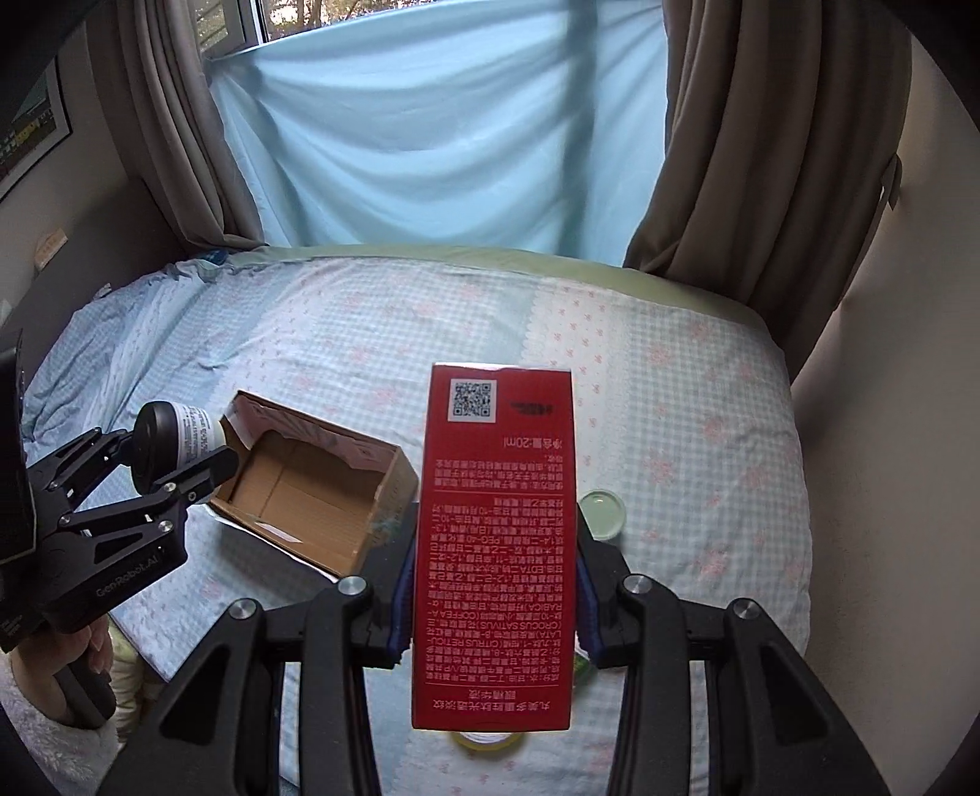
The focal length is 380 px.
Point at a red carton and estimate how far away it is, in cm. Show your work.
Pixel: (493, 545)
Opposite edges: (416, 547), (577, 551)
Size in pixels = √((577 - 416)² + (551 - 547)²) = 161 px
True size ≈ 3.9 cm
Depth = focal length · true size / size in pixels = 380 · 3.9 / 161 = 9.2 cm
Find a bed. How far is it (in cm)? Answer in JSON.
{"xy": [705, 392], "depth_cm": 54.4}
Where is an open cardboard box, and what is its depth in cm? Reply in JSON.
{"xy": [310, 490], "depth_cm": 50.9}
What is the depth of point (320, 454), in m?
0.54
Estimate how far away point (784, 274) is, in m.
0.59
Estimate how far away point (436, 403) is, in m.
0.10
